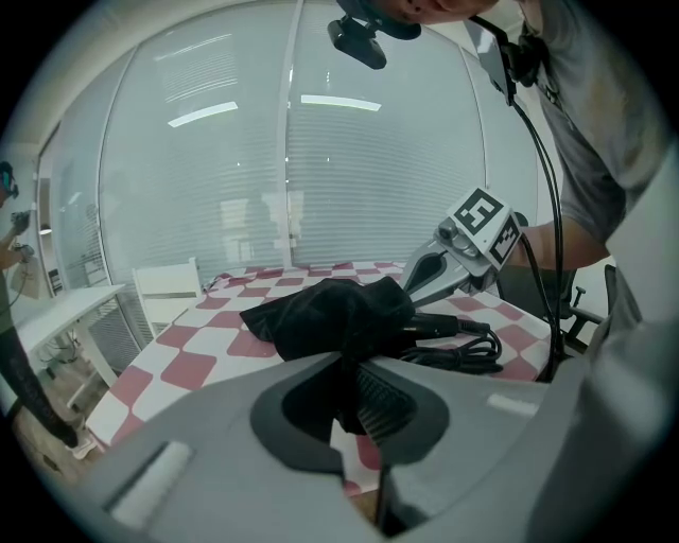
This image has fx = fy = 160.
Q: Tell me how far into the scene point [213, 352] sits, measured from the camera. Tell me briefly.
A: Roughly 19 cm from the viewpoint.
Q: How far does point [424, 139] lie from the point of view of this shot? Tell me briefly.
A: About 56 cm from the camera.
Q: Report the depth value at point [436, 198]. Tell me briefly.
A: 66 cm or so.
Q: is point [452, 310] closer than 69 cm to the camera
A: Yes
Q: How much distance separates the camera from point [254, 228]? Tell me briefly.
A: It's about 54 cm away.
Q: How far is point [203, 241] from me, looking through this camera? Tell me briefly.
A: It's roughly 50 cm from the lens.
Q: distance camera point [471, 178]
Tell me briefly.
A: Its depth is about 67 cm.
